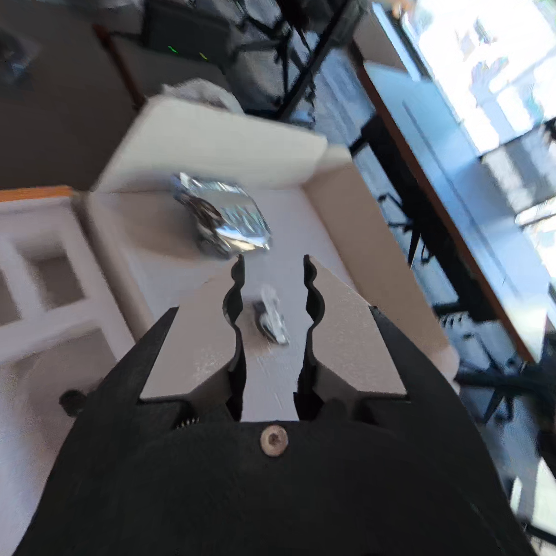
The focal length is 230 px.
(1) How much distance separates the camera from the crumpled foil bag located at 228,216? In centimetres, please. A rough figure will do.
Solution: 20
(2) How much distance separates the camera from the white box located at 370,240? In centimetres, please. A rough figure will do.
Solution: 34
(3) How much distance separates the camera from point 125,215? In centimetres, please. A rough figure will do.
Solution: 19
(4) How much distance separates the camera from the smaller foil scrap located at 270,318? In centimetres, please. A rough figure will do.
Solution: 22
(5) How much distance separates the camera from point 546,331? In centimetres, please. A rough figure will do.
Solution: 128
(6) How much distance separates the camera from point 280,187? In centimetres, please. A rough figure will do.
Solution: 31
